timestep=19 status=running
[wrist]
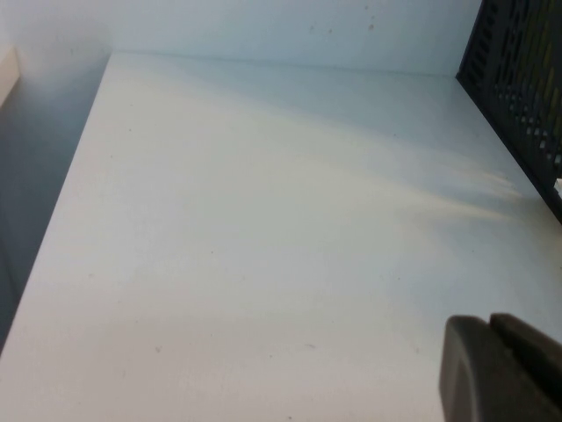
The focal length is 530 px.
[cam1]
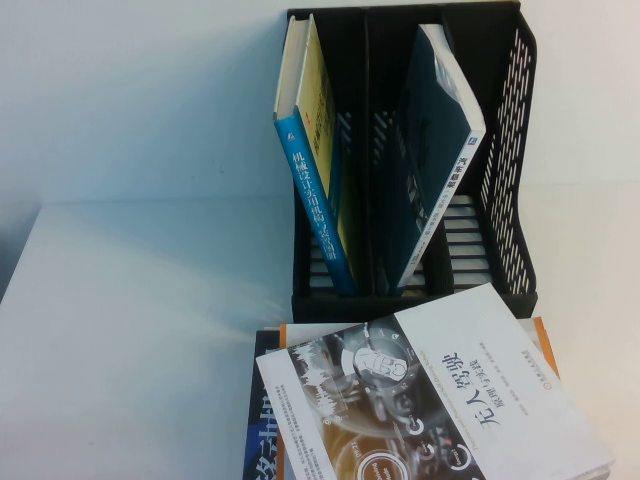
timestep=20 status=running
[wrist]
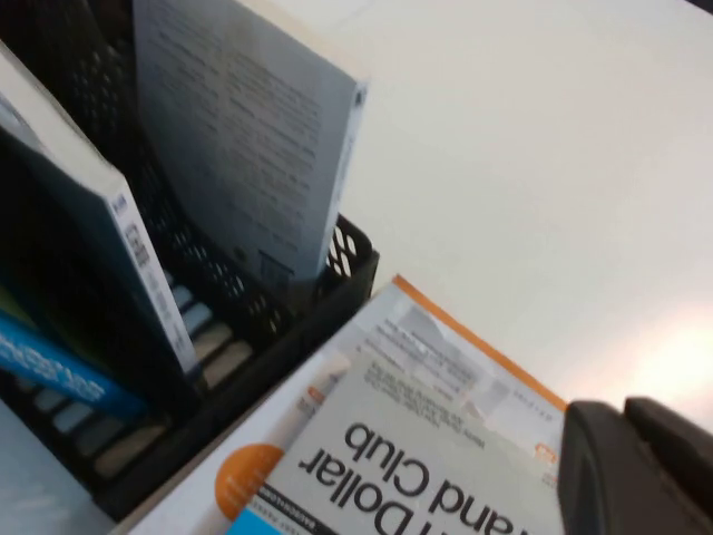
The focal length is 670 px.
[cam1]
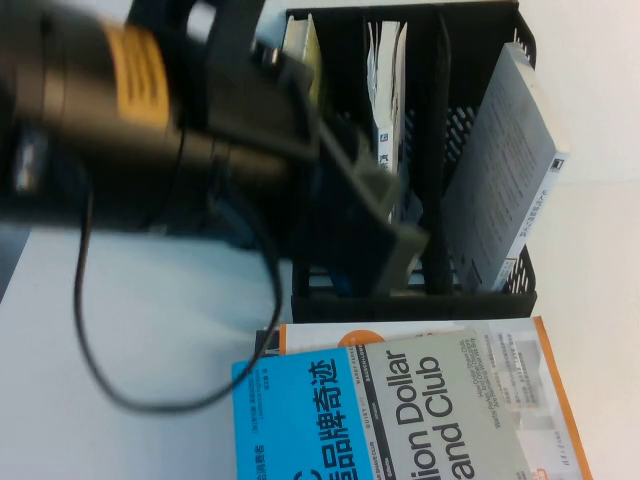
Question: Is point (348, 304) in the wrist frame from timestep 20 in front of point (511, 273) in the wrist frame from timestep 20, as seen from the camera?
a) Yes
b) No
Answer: a

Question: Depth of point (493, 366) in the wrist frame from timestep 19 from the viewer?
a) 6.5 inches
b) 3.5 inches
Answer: b

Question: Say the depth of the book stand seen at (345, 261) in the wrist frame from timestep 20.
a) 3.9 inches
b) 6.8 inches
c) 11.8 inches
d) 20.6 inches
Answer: d

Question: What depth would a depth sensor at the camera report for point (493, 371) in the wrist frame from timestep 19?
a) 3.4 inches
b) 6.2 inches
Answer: a

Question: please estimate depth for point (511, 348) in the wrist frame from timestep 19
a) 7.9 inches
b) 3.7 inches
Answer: b

